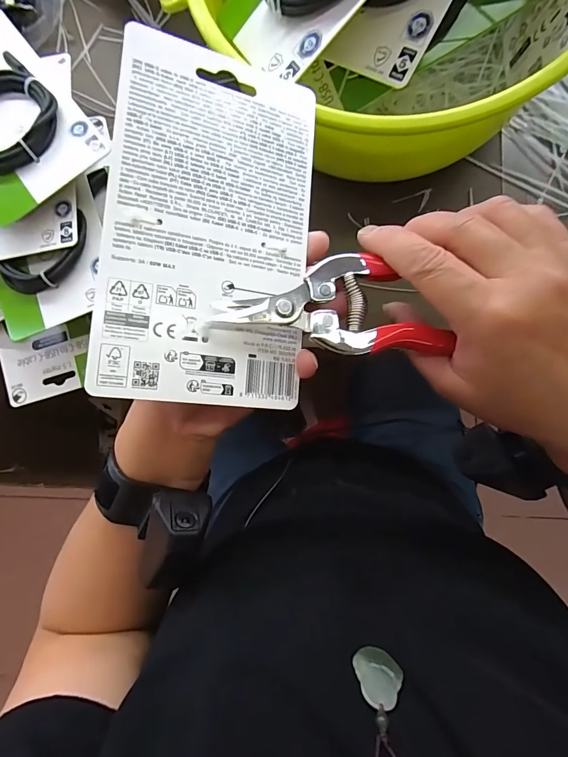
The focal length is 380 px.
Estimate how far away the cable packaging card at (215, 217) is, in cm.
19.1
